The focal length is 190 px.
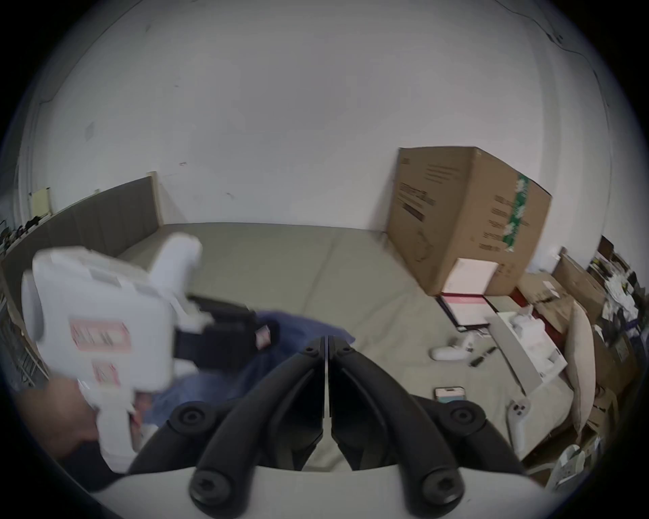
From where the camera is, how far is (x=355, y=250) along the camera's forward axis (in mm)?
842

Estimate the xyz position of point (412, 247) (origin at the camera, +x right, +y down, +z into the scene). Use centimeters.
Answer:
(37.0, -5.3, 75.2)

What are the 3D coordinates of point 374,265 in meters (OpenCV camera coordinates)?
(0.198, 0.021, 0.742)

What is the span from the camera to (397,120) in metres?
0.804

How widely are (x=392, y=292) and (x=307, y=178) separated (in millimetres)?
731

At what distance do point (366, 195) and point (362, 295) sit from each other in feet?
2.186

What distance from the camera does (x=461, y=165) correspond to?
42.6 cm

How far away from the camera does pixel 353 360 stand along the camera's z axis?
0.081m

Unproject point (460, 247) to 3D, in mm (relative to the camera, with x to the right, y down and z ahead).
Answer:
(423, -37, 498)

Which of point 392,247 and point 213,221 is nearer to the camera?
point 392,247

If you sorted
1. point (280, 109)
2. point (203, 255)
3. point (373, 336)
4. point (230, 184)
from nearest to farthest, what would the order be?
point (373, 336)
point (203, 255)
point (280, 109)
point (230, 184)

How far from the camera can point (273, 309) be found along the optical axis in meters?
0.487

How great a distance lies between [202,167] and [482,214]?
1343 mm

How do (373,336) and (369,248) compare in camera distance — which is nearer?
(373,336)

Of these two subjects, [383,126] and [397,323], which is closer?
[397,323]

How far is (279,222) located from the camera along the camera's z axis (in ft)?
3.562

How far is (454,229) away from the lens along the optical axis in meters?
0.481

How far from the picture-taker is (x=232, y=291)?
530 millimetres

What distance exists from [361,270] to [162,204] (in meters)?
1.354

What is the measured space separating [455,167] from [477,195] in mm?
113

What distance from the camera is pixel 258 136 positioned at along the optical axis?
2.767 feet

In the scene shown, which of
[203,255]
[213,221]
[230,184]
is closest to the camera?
[203,255]

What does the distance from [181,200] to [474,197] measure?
1481 millimetres
